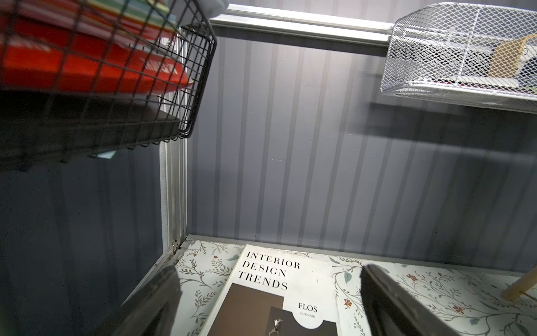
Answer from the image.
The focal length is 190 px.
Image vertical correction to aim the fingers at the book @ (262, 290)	Down.
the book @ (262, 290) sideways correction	Left 9 mm.
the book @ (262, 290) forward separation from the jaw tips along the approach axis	114 mm.
